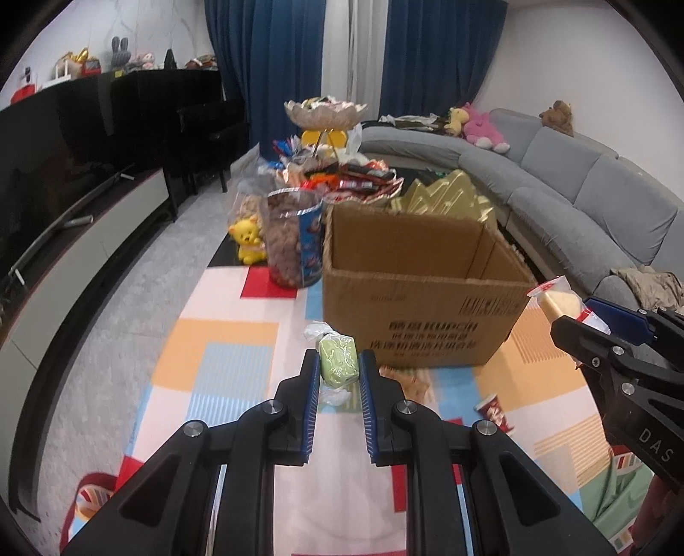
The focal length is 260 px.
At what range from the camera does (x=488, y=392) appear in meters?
0.30

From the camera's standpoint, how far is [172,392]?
28.0cm

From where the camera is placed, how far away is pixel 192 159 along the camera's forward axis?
154.6 cm

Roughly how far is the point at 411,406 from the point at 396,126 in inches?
86.07

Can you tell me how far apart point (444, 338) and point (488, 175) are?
4.829 feet

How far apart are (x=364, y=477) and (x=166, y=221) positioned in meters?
1.85

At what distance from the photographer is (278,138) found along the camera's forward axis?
7.112 feet

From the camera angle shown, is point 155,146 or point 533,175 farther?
point 533,175

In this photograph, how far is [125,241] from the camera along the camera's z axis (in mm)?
1010

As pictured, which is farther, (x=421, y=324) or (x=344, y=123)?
(x=344, y=123)

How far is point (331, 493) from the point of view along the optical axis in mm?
212

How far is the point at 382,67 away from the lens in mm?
1819

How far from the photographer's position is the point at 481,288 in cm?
22.8

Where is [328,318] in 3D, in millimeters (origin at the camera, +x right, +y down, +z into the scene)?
(-11, 28, 261)

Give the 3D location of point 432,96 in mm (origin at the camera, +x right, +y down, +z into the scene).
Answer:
(942, -1961, 1989)

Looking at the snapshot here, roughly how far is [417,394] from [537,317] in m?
0.33

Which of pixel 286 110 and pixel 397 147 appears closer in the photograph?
pixel 286 110
